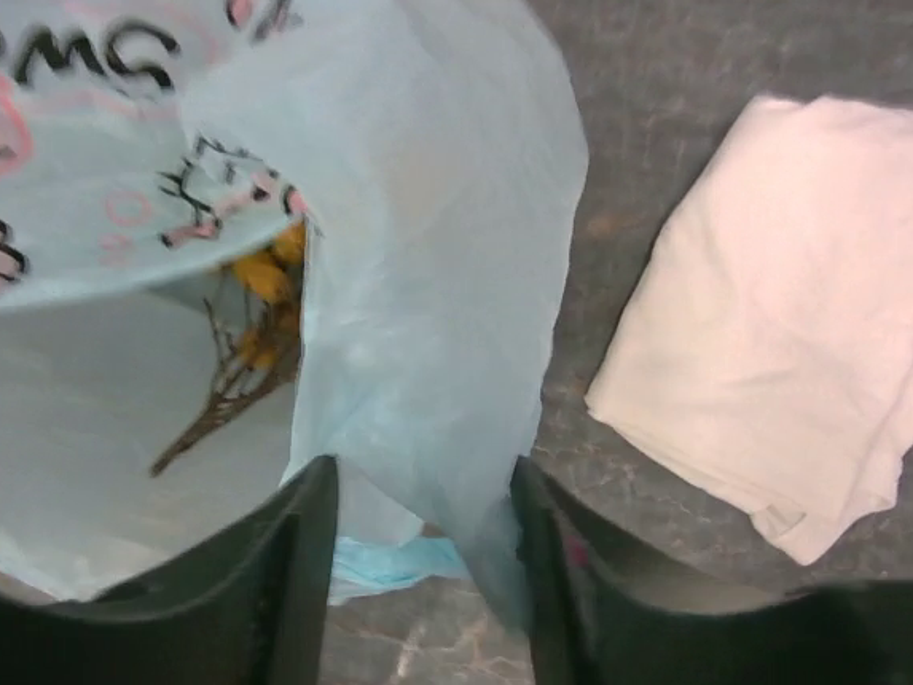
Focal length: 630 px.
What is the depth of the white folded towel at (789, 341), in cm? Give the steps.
Actual size ≈ 23.8 cm
Edge pixels: (718, 496), (897, 109)
Apparent size = √((897 − 718)² + (496 − 109)²) = 426 px
Depth = focal length × actual size / apparent size = 630 × 23.8 / 426 = 35.2 cm
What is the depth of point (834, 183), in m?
0.342
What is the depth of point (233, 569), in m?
0.082
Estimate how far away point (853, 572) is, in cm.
37.3
